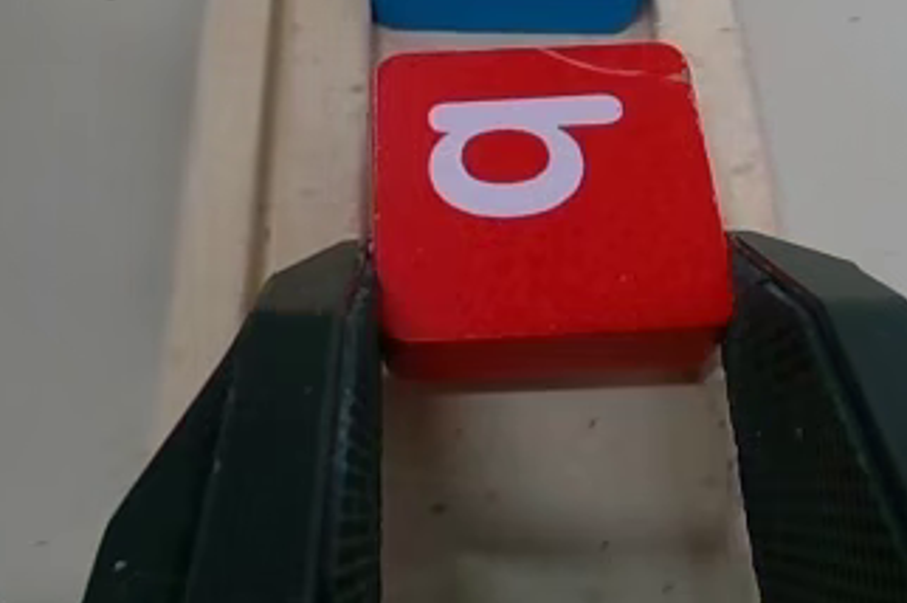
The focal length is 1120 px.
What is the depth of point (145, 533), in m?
0.06
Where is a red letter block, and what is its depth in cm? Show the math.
Pixel: (547, 212)
Endpoints: (377, 224), (717, 206)
Apparent size = √((717 - 377)² + (224 - 206)²) = 340 px
Physical size ≈ 3.0 cm
Distance from the camera = focal length · physical size / apparent size = 1120 · 3.0 / 340 = 9.9 cm
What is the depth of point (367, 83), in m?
0.13
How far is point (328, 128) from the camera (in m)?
0.12
